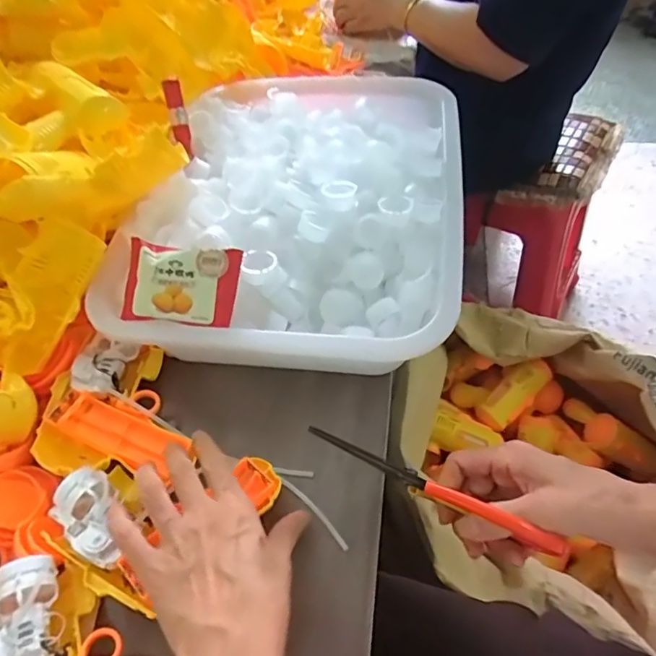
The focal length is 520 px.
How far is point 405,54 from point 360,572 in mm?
725

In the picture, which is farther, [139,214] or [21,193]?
[139,214]

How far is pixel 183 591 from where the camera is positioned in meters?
0.276

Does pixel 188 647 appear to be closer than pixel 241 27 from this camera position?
Yes

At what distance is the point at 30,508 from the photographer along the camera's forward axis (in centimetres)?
38.6

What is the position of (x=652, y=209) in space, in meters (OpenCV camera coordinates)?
(0.993, -0.363, 1.589)

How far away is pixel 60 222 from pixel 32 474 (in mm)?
204

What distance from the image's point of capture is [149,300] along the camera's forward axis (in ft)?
1.284

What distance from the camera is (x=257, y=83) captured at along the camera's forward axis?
0.599 metres

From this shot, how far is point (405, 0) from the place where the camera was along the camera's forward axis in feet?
2.498

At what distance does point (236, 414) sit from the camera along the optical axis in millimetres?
451

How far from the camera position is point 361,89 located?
580 millimetres

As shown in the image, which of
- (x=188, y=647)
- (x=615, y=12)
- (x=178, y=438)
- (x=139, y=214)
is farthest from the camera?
(x=615, y=12)

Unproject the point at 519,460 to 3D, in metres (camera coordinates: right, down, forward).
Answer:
(0.123, 0.085, 0.334)

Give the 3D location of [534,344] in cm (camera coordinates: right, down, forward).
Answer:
(32.0, 2.5, 80.4)

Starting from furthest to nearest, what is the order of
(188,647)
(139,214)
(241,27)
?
1. (241,27)
2. (139,214)
3. (188,647)

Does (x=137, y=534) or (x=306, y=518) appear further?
(x=306, y=518)

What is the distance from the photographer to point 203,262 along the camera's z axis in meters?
0.389

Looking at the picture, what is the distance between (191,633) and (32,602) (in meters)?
0.138

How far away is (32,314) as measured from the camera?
1.398 feet

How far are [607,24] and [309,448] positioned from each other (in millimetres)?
702

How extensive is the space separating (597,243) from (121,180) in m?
1.413

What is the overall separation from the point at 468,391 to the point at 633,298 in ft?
2.523
